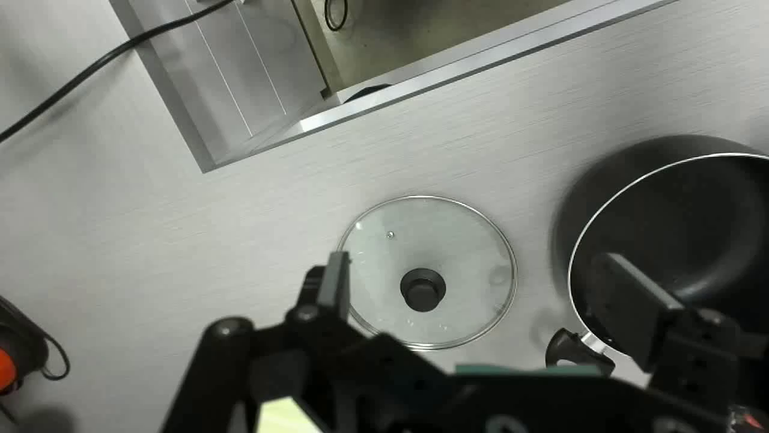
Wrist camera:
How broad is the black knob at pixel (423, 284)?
5.4 cm
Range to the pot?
51.4 cm
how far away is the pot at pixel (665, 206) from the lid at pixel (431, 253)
28.5 cm
